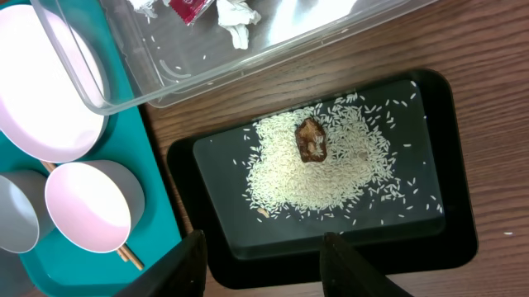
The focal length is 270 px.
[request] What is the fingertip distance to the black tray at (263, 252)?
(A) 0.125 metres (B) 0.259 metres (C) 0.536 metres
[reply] B
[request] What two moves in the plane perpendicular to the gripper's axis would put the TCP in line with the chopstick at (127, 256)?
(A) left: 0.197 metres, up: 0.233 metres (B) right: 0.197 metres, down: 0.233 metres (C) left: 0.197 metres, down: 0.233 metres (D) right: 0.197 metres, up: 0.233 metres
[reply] C
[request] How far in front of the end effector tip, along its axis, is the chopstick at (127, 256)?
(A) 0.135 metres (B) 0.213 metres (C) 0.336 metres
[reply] B
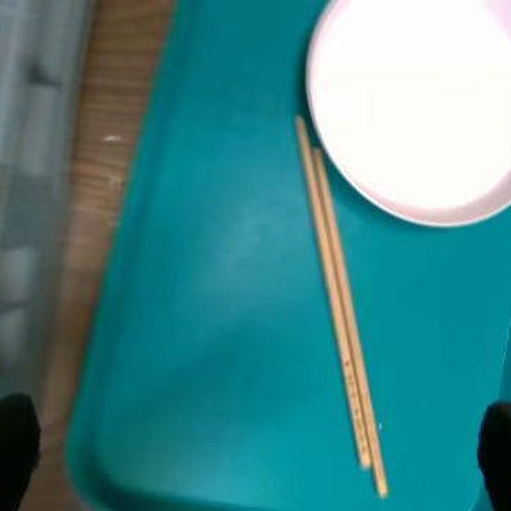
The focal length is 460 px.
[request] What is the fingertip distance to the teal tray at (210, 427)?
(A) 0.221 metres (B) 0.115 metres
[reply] A
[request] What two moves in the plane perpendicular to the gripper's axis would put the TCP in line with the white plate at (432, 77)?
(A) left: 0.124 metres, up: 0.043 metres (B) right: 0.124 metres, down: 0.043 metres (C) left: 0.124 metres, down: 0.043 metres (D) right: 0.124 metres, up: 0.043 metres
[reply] D
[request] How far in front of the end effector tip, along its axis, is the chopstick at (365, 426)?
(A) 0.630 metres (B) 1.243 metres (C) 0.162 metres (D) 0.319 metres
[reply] C
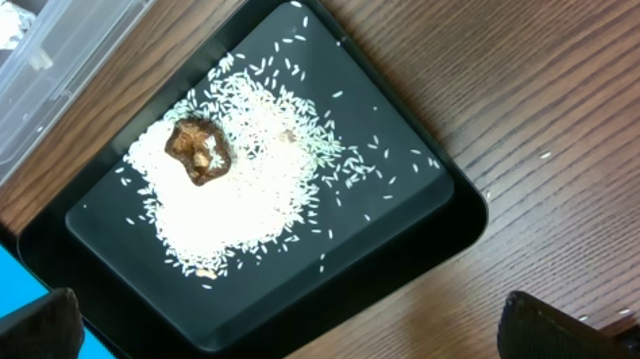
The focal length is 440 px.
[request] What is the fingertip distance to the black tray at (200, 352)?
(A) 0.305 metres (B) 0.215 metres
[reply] A
